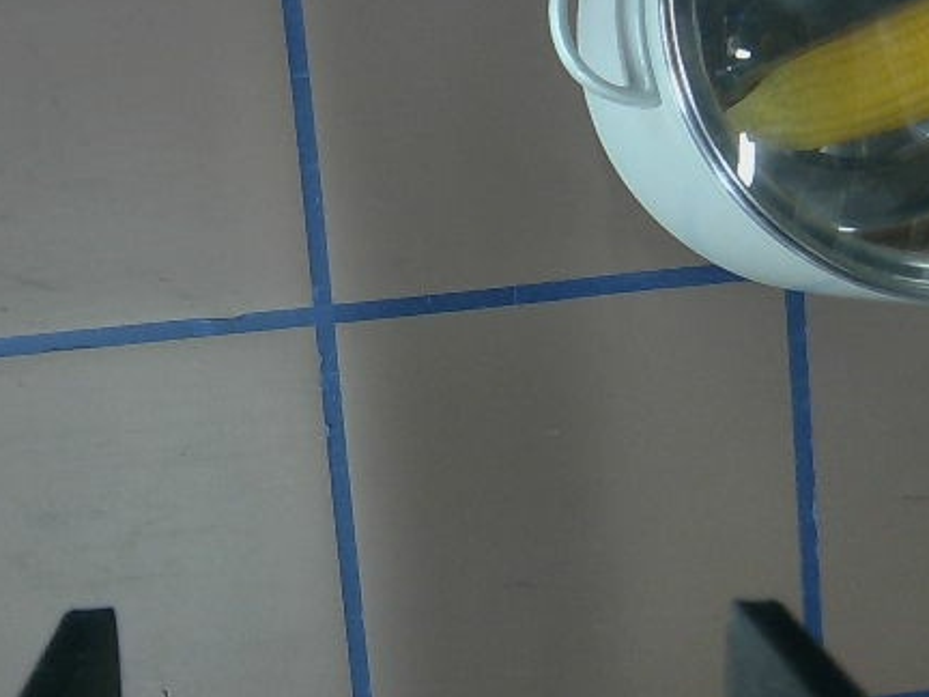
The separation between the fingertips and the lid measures 13.8 inches.
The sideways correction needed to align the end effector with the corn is 8.8 inches right.
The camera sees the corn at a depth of 16.1 inches.
